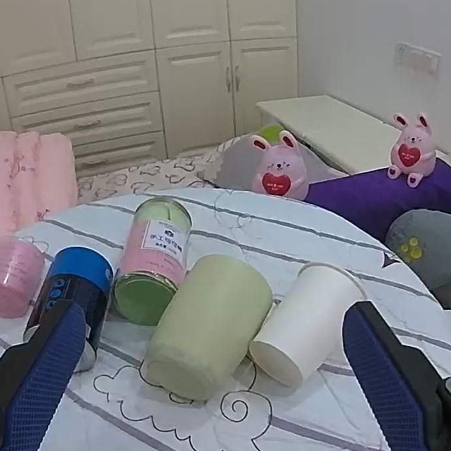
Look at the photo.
[INFO] measured distance the white paper cup at x=301, y=331 to the pale green cup at x=220, y=304: 6.4 centimeters
[INFO] object width the pale green cup at x=220, y=304: 7.0 centimeters
